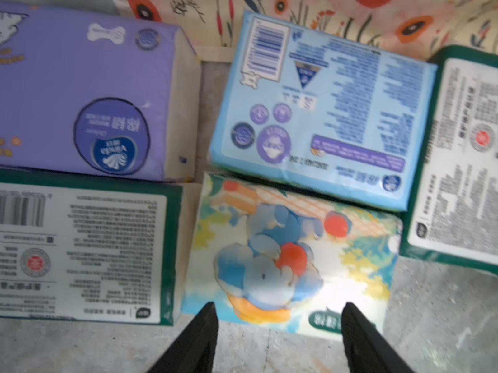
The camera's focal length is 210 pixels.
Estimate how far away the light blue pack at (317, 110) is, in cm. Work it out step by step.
True size ≈ 13.5 cm
Edge pixels: (226, 87), (422, 138)
Size in pixels = √((422 − 226)² + (138 − 87)²) = 203 px
Distance = focal length × true size / size in pixels = 210 × 13.5 / 203 = 14.0 cm
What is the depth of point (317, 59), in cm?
13.8
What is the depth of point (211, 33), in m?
0.18
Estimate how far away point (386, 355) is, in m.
0.06
